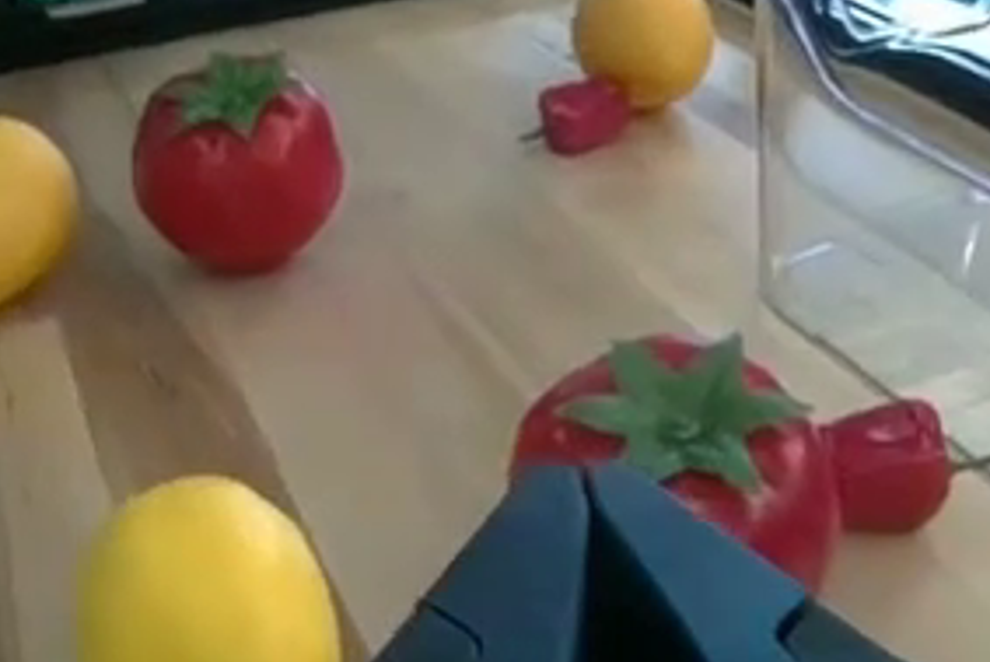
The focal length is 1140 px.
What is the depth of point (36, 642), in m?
0.26
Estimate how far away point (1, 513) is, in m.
0.29
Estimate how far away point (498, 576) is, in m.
0.08
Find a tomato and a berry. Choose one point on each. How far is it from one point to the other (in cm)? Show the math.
Tomato: at (680, 439), depth: about 22.1 cm
Berry: at (886, 460), depth: about 27.3 cm
Difference across the image: about 5.9 cm
Depth difference = 27.3 - 22.1 = 5.2 cm
Distance = sqrt(difference across the image^2 + depth difference^2) = sqrt(5.9^2 + 5.2^2) = 7.9 cm
